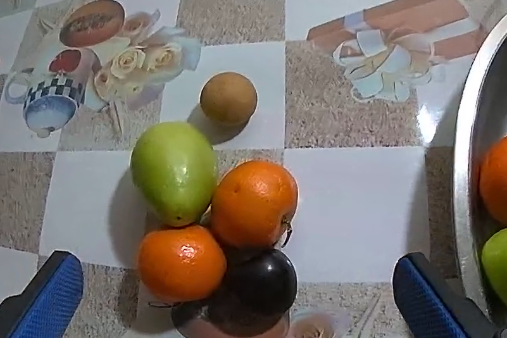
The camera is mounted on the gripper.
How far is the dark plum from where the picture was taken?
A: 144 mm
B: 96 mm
A
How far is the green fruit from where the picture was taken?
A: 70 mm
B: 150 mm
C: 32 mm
B
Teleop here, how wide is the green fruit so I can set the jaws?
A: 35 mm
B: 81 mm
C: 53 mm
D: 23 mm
A
